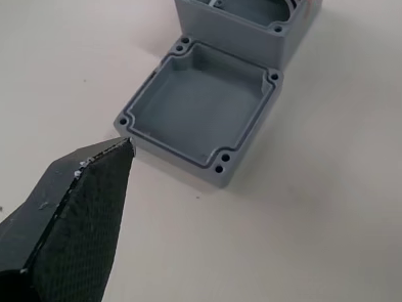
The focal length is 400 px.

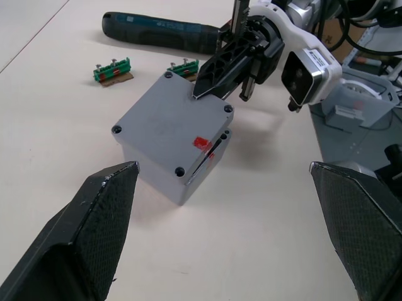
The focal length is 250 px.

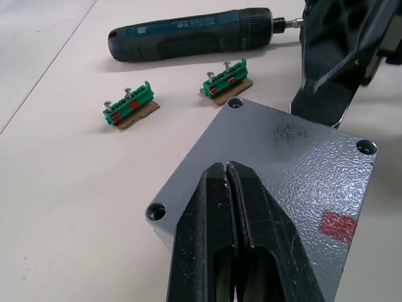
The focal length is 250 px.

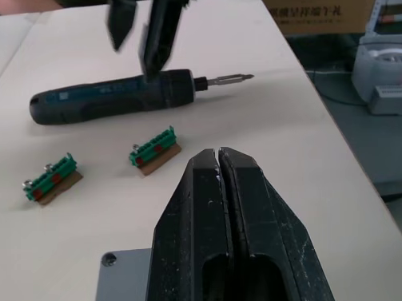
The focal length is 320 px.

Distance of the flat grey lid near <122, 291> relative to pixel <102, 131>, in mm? Looks like 203 mm.
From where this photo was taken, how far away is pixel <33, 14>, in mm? Estimated at 625 mm.
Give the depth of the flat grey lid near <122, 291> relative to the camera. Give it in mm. 158 mm, roughly.
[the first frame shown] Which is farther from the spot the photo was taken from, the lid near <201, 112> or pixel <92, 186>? Farther: the lid near <201, 112>
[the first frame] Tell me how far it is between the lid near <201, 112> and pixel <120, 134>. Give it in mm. It comes to 49 mm.
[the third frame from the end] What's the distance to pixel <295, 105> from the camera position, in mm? That's 261 mm.
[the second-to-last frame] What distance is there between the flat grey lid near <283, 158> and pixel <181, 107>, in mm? ~143 mm
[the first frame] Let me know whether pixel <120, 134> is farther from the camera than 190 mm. yes
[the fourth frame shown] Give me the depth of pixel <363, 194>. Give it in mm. Estimated at 260 mm.
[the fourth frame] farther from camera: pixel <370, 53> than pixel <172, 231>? yes
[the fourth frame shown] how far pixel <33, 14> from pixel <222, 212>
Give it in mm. Close to 727 mm.
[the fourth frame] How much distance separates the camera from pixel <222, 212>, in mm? I'd estimate 66 mm.
